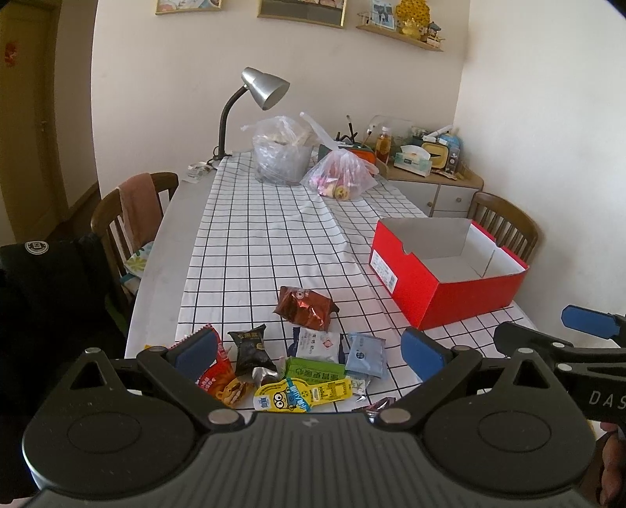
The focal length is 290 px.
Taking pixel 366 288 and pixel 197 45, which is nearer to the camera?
pixel 366 288

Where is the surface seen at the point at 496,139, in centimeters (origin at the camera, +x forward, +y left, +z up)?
(113.1, -91.4, 59.0)

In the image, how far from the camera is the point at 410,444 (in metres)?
0.049

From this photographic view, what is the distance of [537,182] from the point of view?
3.083 feet

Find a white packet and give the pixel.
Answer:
(318, 344)

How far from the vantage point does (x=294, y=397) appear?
1.059ft

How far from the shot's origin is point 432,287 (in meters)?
0.415

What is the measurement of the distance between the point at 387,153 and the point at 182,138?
89.7 cm

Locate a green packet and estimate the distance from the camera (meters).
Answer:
[313, 369], 0.362 meters

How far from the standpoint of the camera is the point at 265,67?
40.76 inches

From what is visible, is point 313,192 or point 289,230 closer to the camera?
point 289,230

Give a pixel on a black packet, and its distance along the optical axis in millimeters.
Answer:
(250,352), 367 millimeters

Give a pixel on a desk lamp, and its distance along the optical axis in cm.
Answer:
(258, 98), 87.9 cm

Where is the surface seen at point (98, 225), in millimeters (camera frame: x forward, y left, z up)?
(660, 593, 97)

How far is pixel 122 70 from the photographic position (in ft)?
2.785

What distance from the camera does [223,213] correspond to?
74.8 centimetres

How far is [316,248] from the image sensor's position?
25.66 inches

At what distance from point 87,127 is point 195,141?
210.5 centimetres

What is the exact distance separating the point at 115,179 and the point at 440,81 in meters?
1.713

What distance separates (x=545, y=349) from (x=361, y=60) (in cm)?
139.7

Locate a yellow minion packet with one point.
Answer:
[301,395]

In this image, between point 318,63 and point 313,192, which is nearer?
point 313,192

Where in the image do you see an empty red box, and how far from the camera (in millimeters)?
(450, 289), 415 millimeters
